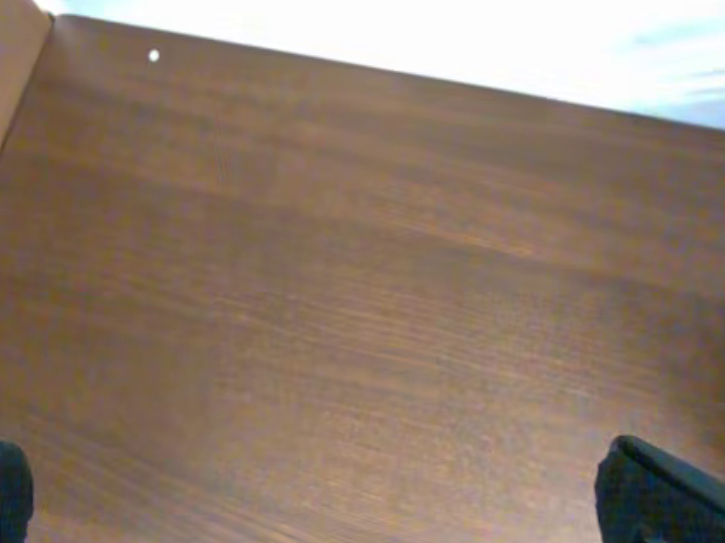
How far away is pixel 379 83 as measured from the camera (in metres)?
0.506

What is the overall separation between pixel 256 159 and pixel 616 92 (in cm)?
30.7

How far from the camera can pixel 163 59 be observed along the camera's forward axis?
50.9 cm

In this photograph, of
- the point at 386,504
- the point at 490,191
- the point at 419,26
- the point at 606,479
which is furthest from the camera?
the point at 490,191

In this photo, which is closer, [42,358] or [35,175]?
[42,358]

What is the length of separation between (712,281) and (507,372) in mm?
183

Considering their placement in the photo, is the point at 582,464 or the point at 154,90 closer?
the point at 582,464

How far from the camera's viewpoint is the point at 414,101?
1.648 feet

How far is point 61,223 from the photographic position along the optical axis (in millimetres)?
466

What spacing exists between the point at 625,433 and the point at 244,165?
37.1 centimetres

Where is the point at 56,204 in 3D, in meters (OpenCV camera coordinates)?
(-0.266, -0.058, 0.470)

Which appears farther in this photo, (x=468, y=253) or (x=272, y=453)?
(x=468, y=253)

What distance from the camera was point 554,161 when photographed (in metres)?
0.490

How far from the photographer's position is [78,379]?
0.432 metres

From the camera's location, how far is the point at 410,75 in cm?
50.9

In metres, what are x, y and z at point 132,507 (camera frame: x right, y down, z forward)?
(-0.173, 0.177, 0.409)

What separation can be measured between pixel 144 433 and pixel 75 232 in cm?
18.0

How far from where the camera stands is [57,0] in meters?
0.502

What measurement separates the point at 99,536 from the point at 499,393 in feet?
1.046

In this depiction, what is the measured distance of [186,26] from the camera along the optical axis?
506 mm

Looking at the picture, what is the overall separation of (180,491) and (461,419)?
218 mm

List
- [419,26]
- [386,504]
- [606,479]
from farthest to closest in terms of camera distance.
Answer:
[419,26]
[386,504]
[606,479]

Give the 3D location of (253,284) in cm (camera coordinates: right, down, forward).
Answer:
(-8.9, 1.1, 45.6)
